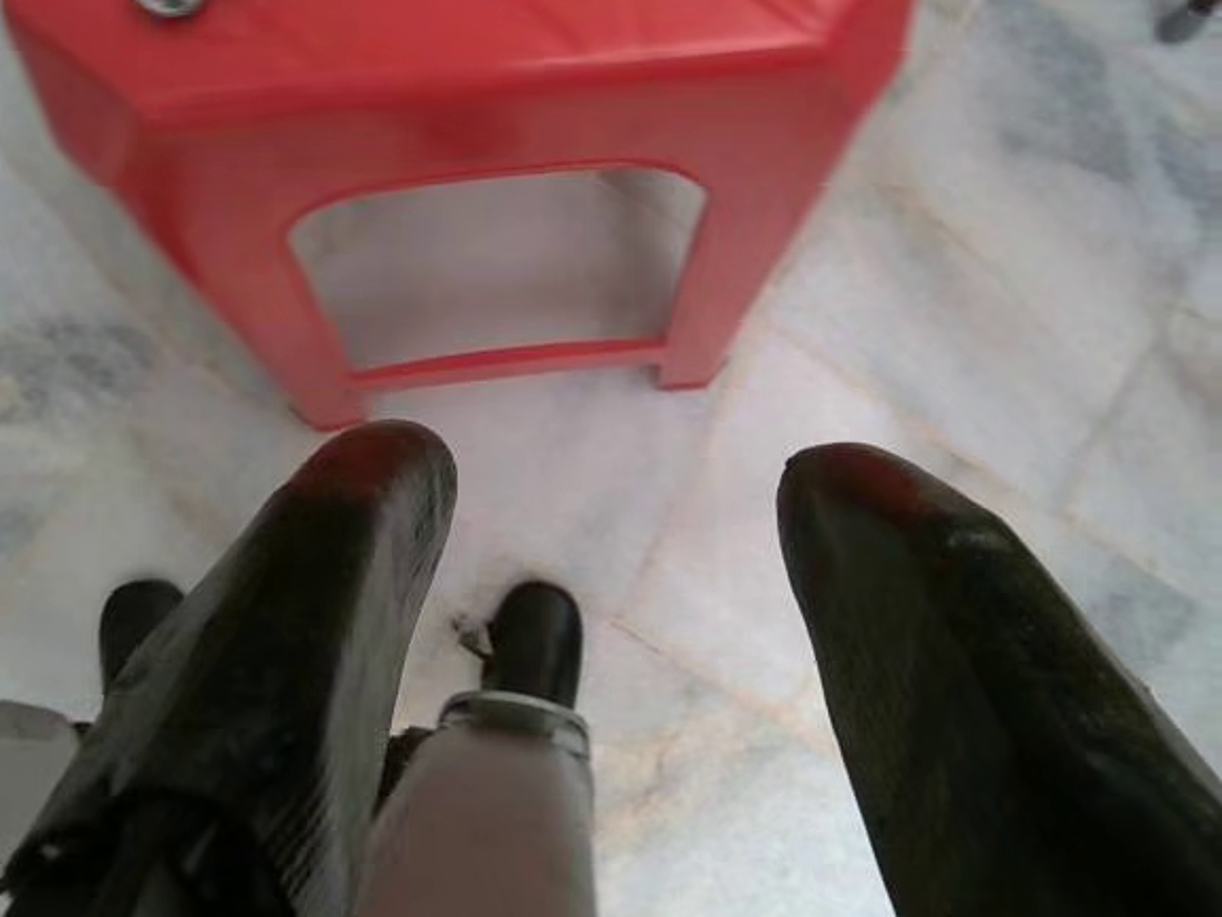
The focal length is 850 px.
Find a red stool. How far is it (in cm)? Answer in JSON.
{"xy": [702, 47], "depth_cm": 22.9}
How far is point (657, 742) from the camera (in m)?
0.618
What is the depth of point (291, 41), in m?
0.221
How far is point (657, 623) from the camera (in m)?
0.634
